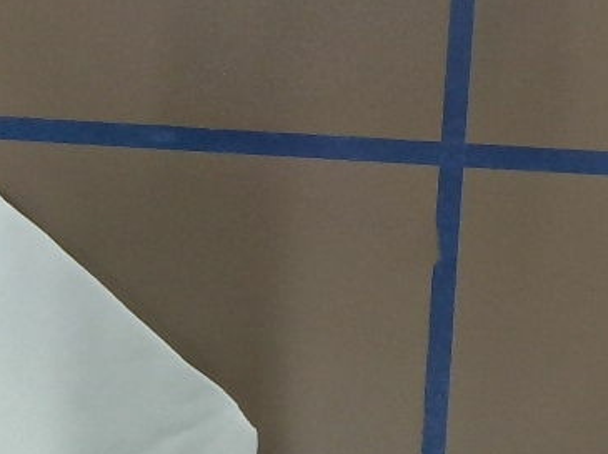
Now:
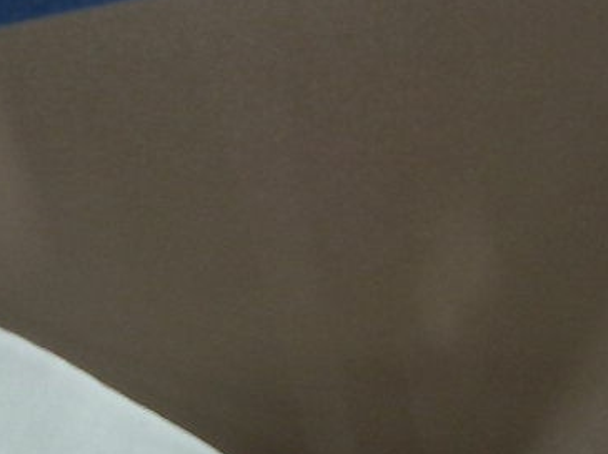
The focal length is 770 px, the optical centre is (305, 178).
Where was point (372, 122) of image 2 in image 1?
[269, 231]
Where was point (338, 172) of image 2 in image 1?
[249, 249]
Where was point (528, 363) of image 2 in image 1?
[311, 361]
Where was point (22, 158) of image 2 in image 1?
[114, 205]
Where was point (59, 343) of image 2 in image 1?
[104, 291]
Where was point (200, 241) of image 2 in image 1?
[180, 263]
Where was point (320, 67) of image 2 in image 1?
[253, 201]
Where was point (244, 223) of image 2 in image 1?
[201, 260]
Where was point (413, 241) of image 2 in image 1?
[274, 289]
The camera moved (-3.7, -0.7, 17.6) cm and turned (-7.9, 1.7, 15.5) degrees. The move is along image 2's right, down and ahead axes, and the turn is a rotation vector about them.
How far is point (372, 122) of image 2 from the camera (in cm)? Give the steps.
In image 1: (269, 231)
Lens distortion: small
With the camera's turn undone = (269, 231) rotated by (7.9, -1.7, -15.5) degrees = (248, 137)
Disparity in x = 248 − 372 = -124 px
Pixels from centre = 248 − 305 = -57 px
Depth = (focal length × move right − pixels from centre × move ahead) ÷ disparity = (770 × (-3.7) − (-57) × 17.6) ÷ (-124) = (-2849 − (-1003.2)) ÷ (-124) = -1845.8 ÷ (-124) = 14.9 cm
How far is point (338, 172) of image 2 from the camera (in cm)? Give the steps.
In image 1: (249, 249)
Lens distortion: small
With the camera's turn undone = (249, 249) rotated by (7.9, -1.7, -15.5) degrees = (233, 159)
Disparity in x = 233 − 338 = -105 px
Pixels from centre = 233 − 305 = -72 px
Depth = (focal length × move right − pixels from centre × move ahead) ÷ disparity = (770 × (-3.7) − (-72) × 17.6) ÷ (-105) = (-2849 − (-1267.2)) ÷ (-105) = -1581.8 ÷ (-105) = 15.1 cm
